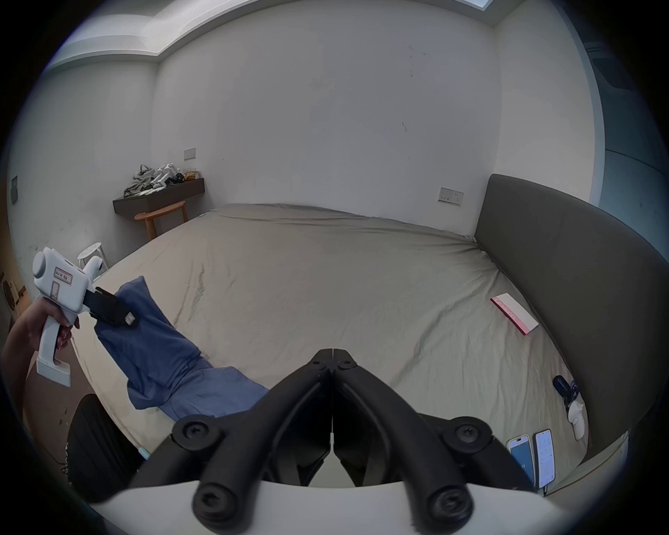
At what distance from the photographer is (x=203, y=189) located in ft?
4.754

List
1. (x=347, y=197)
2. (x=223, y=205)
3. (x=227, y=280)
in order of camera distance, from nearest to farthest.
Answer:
(x=227, y=280) < (x=347, y=197) < (x=223, y=205)

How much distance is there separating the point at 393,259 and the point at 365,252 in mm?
128

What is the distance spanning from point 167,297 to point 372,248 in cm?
84.7

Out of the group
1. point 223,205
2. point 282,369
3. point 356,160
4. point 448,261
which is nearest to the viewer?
point 282,369

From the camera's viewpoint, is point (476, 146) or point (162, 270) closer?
point (162, 270)

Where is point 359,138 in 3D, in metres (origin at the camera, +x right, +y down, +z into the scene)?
(0.161, -0.827, 1.088)

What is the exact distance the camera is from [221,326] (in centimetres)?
44.4

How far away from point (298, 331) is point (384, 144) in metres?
1.194

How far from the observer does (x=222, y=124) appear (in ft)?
3.748

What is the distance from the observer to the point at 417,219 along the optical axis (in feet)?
4.182

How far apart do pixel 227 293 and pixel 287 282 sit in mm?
199

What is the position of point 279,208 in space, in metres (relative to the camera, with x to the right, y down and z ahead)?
(-0.396, -0.430, 1.346)

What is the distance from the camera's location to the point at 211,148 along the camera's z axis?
4.125ft

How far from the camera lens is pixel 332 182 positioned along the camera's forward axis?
1270mm

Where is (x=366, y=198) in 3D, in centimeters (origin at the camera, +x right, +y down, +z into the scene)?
(21.3, -47.0, 128.0)

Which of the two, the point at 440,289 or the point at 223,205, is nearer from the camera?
the point at 440,289

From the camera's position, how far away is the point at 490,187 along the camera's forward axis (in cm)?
96.3

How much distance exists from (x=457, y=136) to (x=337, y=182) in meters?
0.890

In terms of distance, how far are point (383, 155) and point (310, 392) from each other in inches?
52.66

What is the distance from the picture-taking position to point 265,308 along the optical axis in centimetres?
52.0

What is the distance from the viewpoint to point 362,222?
120.4 cm

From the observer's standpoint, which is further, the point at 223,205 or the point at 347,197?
the point at 223,205
